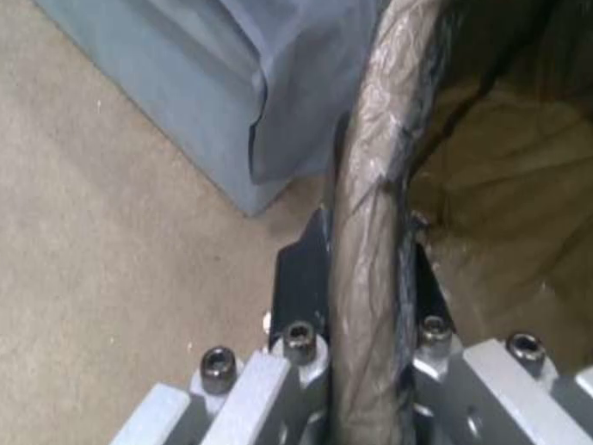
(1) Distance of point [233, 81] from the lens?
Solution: I'd say 0.430 meters.
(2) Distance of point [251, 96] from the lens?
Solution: I'd say 0.408 meters.
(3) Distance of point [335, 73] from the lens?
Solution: I'd say 0.398 meters.
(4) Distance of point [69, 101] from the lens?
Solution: I'd say 0.613 meters.
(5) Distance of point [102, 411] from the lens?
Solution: I'd say 0.432 meters.
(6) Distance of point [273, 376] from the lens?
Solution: I'd say 0.090 meters.
